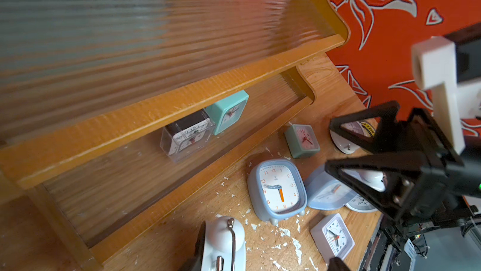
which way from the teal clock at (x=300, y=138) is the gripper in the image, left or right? Left
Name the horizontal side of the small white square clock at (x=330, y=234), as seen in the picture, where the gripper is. Left
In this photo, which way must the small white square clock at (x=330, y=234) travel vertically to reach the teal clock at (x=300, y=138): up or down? Up
